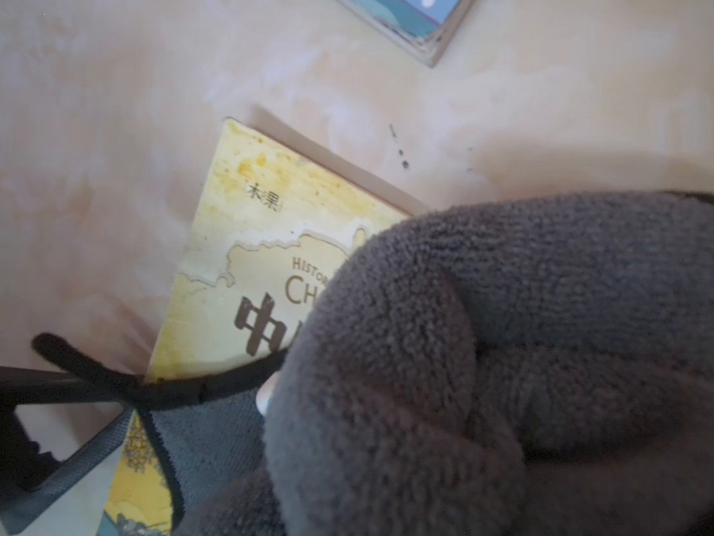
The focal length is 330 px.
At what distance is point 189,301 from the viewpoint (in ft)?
0.478

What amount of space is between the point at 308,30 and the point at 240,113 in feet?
0.122

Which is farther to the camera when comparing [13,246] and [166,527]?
[13,246]

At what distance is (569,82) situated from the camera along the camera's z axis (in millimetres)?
82

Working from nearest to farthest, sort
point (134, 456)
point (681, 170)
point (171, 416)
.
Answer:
point (681, 170)
point (171, 416)
point (134, 456)

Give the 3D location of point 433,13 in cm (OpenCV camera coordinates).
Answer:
(2.2, -6.9, 9.2)

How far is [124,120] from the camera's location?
0.155m

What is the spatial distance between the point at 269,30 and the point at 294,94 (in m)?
0.024

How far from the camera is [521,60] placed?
0.087 m

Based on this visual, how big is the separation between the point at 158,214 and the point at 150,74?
0.054m

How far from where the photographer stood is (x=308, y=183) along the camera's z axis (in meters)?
0.118

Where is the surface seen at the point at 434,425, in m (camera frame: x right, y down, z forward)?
(0.014, 0.025, 0.056)

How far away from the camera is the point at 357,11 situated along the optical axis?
10.6 cm

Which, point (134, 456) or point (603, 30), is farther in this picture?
point (134, 456)

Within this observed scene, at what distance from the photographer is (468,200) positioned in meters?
0.095

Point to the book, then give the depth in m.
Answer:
[244, 262], 0.132 m

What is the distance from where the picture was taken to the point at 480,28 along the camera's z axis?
9.0 cm

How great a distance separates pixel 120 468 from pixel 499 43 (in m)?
0.226

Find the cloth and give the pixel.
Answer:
(537, 358)
